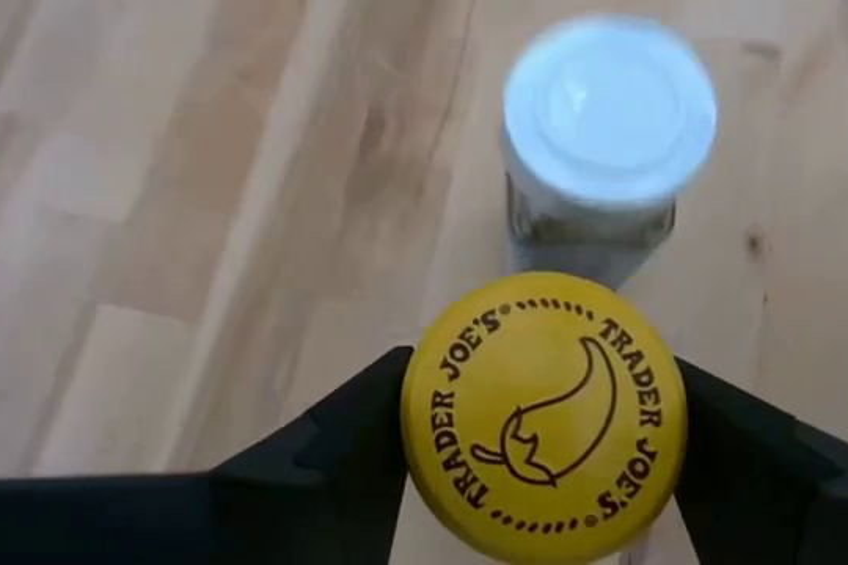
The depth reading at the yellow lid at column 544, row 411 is 8.0 centimeters.
